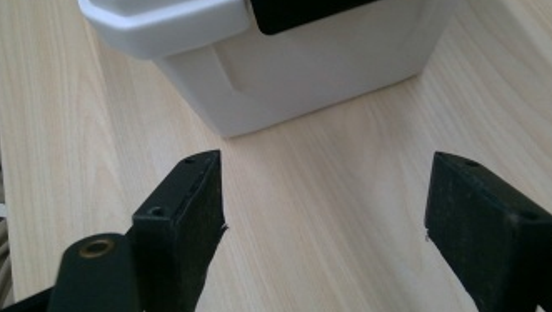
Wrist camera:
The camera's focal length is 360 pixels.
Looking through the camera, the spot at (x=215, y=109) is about 201mm away.
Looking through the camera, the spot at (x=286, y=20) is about 126mm away.
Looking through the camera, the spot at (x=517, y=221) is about 66mm away.
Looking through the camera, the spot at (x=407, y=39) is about 198mm away.
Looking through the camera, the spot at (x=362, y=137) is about 243mm away.
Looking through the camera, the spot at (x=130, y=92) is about 277mm away.
